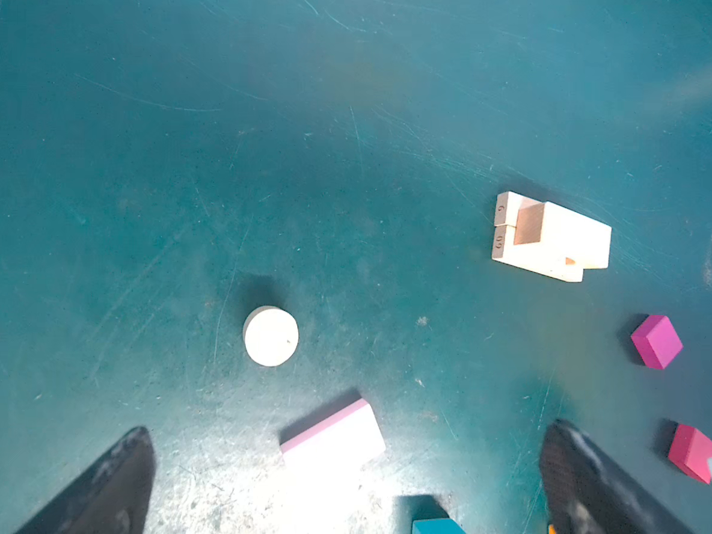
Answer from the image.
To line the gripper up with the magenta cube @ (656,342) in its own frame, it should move 25.8 cm right and 15.0 cm down.
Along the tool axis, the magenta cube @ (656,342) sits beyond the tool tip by 18.7 cm.
